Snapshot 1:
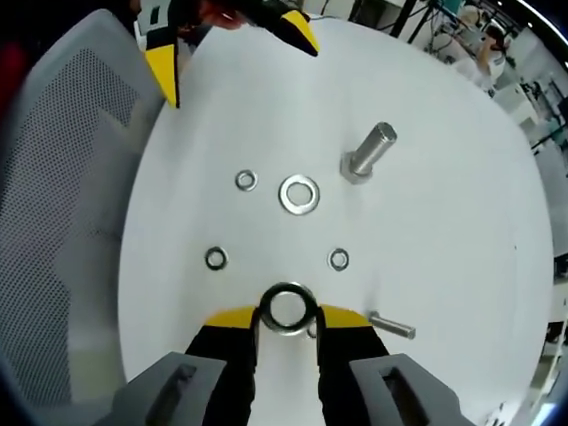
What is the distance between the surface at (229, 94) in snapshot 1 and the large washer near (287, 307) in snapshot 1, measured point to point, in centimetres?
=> 22.8 cm
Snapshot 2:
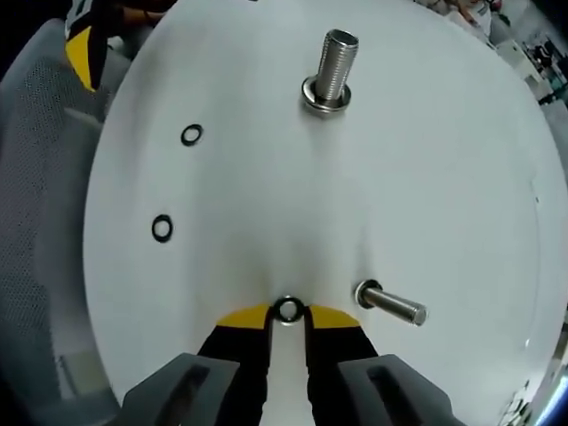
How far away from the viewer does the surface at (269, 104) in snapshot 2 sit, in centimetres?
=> 14.8 cm
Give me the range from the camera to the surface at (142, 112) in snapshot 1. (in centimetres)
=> 18.0 cm
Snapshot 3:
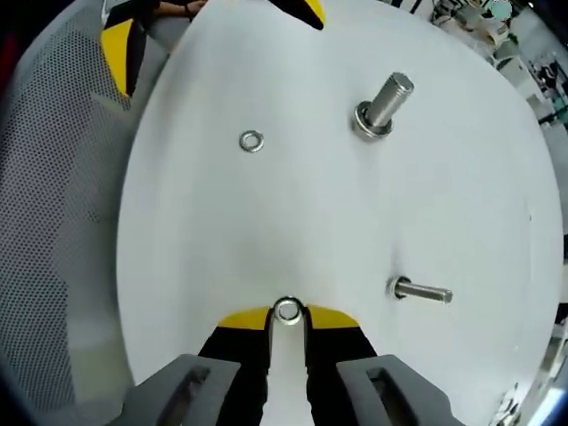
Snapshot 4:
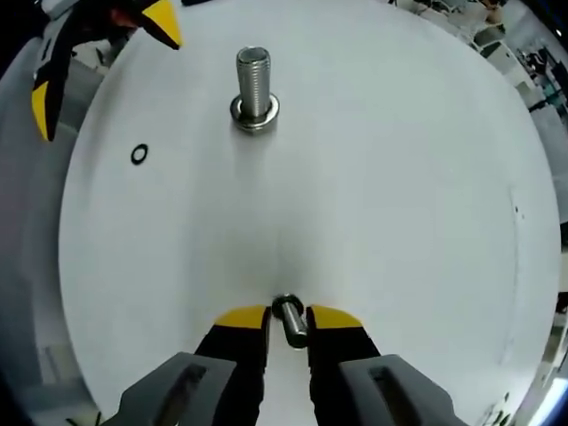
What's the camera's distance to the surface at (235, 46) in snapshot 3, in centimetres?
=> 18.4 cm
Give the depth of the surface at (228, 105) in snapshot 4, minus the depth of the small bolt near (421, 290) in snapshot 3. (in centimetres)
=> 4.4 cm
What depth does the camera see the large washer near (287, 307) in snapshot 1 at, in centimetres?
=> 16.0 cm
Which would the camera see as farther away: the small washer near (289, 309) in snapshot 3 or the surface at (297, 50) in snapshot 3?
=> the surface at (297, 50) in snapshot 3
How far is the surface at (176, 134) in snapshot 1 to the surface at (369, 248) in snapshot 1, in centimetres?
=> 22.1 cm
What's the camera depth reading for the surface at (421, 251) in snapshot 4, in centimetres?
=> 14.8 cm
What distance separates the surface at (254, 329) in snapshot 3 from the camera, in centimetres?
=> 7.7 cm
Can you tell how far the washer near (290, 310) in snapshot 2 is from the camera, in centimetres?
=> 12.3 cm
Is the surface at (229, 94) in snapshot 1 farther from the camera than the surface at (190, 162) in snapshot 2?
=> yep
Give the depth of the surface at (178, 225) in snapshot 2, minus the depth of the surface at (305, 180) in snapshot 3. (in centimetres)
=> -2.7 cm
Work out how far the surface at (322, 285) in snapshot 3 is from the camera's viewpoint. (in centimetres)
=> 14.6 cm
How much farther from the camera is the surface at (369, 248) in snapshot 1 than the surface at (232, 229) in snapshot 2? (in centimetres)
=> 4.8 cm
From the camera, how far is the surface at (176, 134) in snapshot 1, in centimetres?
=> 19.1 cm
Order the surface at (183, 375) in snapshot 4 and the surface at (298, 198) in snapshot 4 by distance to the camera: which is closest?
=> the surface at (183, 375) in snapshot 4
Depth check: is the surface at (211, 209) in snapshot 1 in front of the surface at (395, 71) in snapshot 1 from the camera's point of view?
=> yep
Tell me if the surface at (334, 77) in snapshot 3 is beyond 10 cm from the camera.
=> yep
